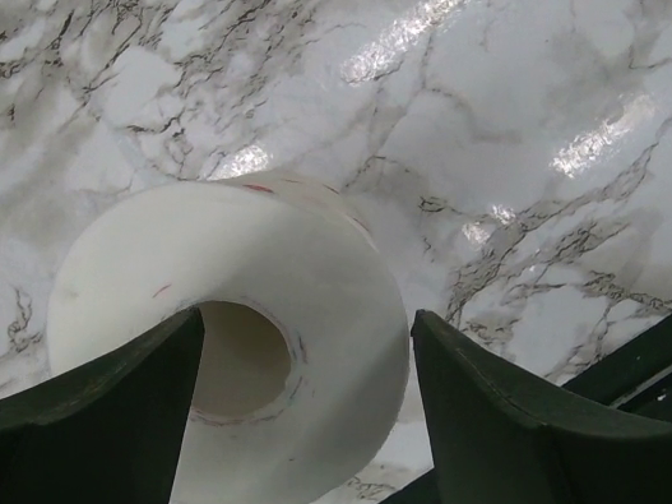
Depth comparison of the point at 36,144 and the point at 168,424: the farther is the point at 36,144.
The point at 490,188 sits 25.4cm from the camera.
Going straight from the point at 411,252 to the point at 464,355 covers 15.7cm.
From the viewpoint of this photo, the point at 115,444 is 8.9cm away.
